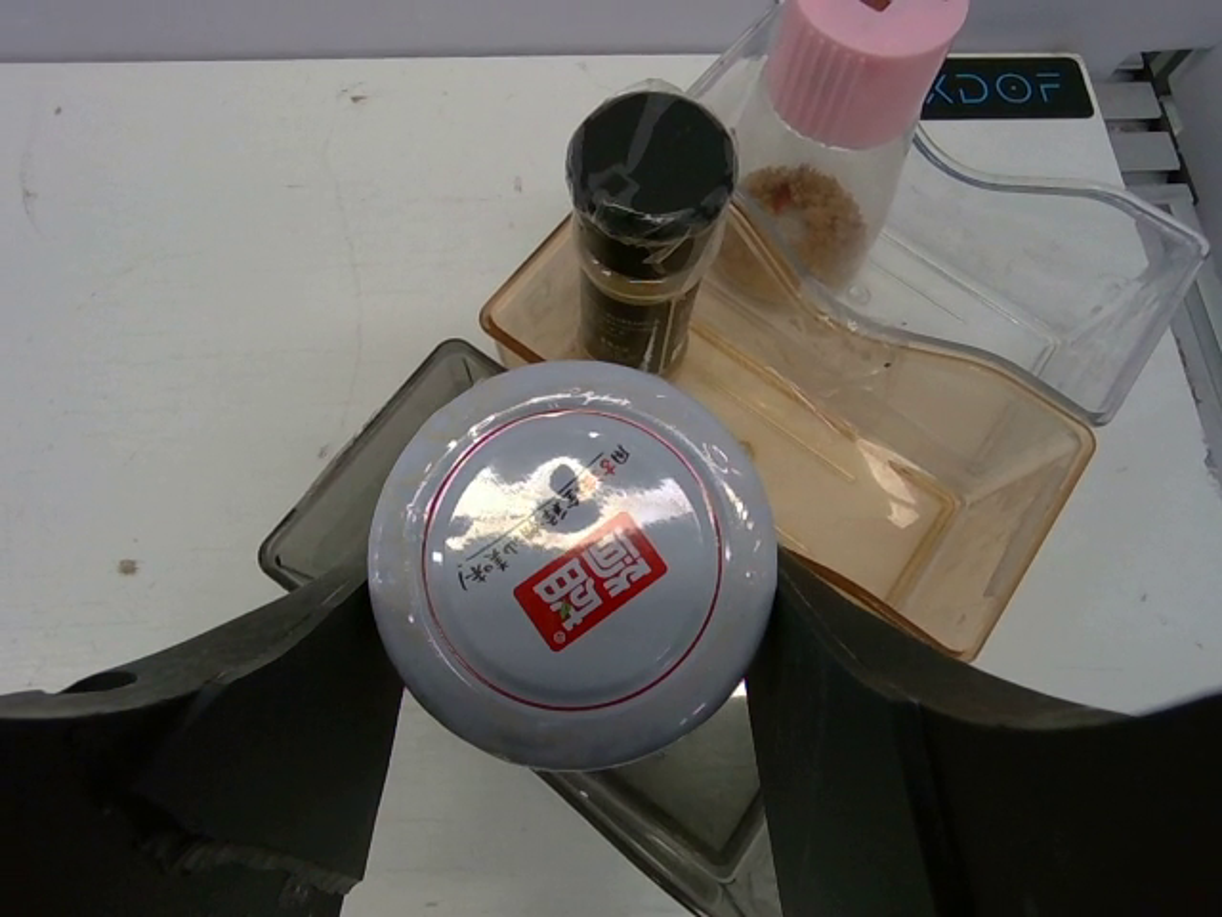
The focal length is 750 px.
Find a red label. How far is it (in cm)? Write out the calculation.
Location: (575, 566)
Endpoints: (533, 622), (648, 540)
Size in pixels = √((648 − 533)² + (622 − 540)²) = 141 px
True size ≈ 2.0 cm
Depth = focal length × true size ÷ size in pixels = 750 × 2.0 ÷ 141 = 10.6 cm
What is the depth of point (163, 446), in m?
0.263
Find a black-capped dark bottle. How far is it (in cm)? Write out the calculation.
Location: (650, 230)
Endpoints: (575, 231), (720, 231)
Size in pixels = 720 − 575 = 145 px
True size ≈ 3.6 cm
Depth = focal length × true size ÷ size in pixels = 750 × 3.6 ÷ 145 = 18.6 cm
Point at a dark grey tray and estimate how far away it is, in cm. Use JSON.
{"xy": [344, 524], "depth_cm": 20.4}
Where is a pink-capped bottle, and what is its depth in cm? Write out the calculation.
Location: (841, 117)
Endpoints: (753, 86), (908, 148)
Size in pixels = √((908 − 753)² + (148 − 86)²) = 167 px
True size ≈ 5.0 cm
Depth = focal length × true size ÷ size in pixels = 750 × 5.0 ÷ 167 = 22.5 cm
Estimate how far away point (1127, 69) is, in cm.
35.7
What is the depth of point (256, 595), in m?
0.248
